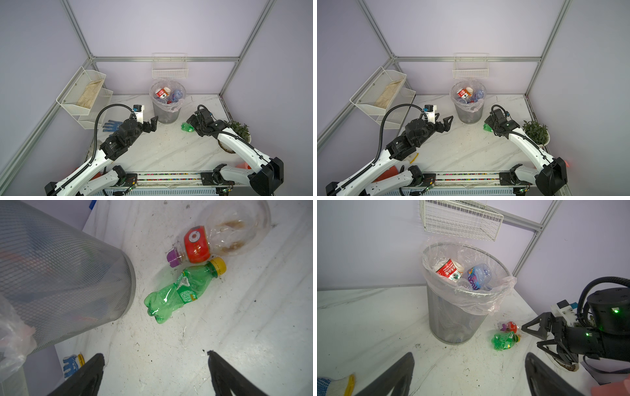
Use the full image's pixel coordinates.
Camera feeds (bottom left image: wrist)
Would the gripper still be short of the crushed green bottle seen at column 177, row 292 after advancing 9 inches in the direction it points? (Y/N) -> N.
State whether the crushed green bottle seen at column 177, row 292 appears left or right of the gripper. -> Pretty sure it's right.
